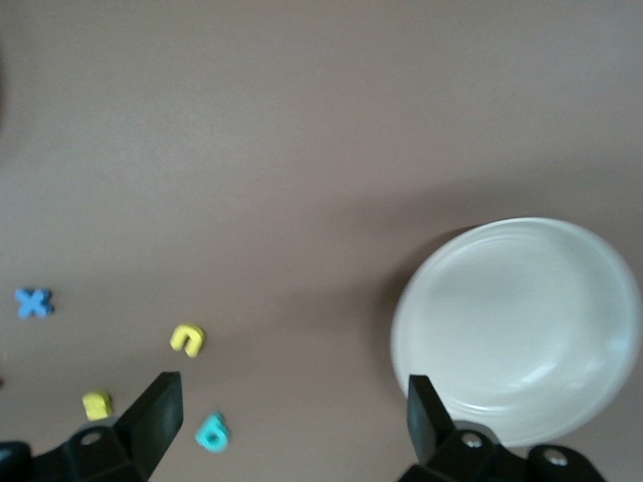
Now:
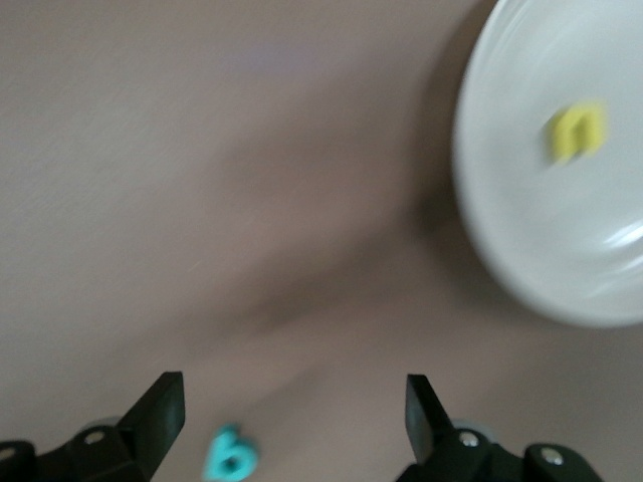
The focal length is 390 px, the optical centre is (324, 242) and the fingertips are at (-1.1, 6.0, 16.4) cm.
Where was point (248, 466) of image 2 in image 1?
[223, 442]
